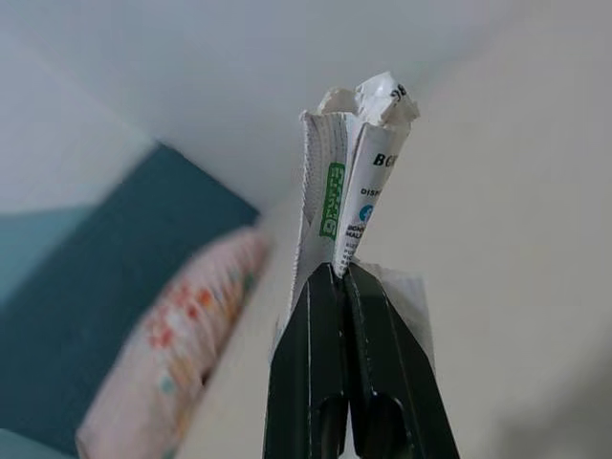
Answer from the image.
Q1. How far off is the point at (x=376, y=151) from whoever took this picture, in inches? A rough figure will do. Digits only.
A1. 4

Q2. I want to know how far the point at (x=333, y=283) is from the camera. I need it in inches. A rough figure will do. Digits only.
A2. 4

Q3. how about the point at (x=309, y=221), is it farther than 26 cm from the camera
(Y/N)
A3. N

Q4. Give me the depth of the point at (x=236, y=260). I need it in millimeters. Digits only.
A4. 879

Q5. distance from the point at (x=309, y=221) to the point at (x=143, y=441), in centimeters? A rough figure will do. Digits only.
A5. 77

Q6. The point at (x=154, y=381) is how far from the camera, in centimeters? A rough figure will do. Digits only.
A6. 73

